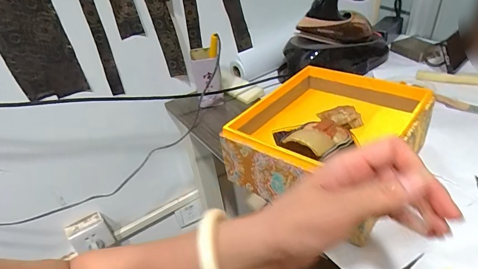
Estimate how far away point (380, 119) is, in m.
0.460
